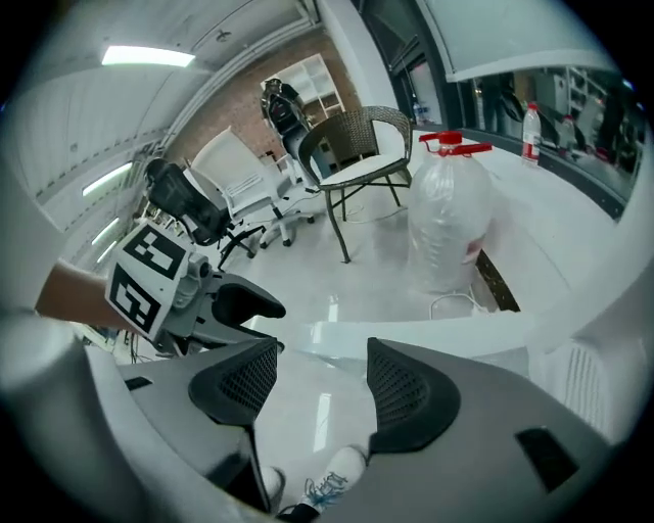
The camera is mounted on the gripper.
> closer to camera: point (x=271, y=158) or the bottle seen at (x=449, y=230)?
the bottle seen at (x=449, y=230)
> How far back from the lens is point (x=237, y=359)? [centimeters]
6.4 cm
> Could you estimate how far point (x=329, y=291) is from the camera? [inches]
29.8 in
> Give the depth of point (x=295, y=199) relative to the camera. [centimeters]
192.6 cm
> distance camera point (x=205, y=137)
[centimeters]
218.1 cm
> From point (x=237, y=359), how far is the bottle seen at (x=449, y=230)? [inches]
19.2 in
